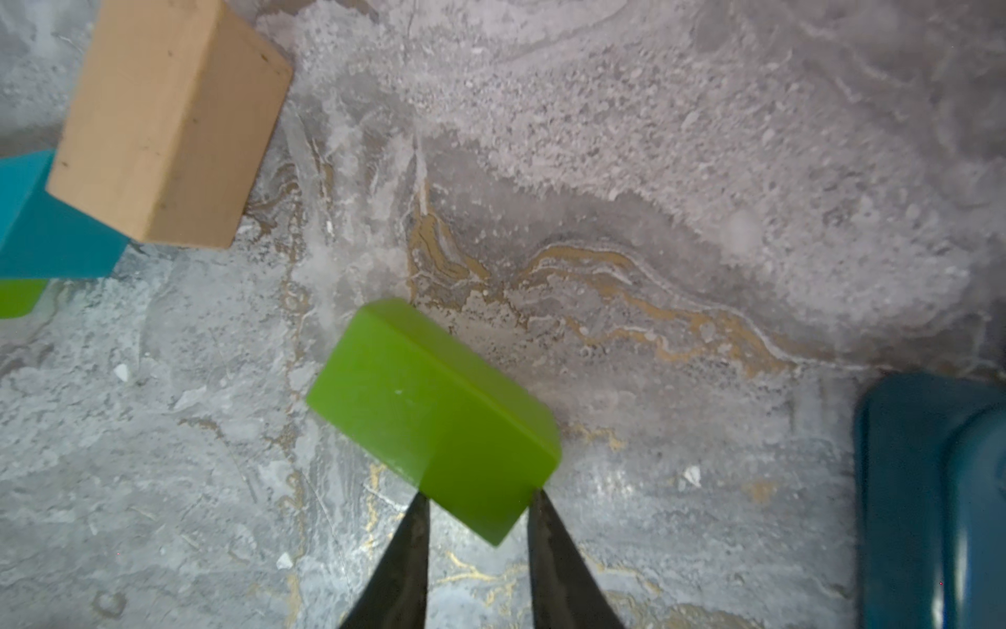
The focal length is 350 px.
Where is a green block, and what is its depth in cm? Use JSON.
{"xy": [403, 389], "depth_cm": 8.6}
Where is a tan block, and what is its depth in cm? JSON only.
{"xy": [183, 84], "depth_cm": 8.6}
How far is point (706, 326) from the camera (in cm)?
10.8
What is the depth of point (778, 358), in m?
0.107
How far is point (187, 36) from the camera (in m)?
0.085
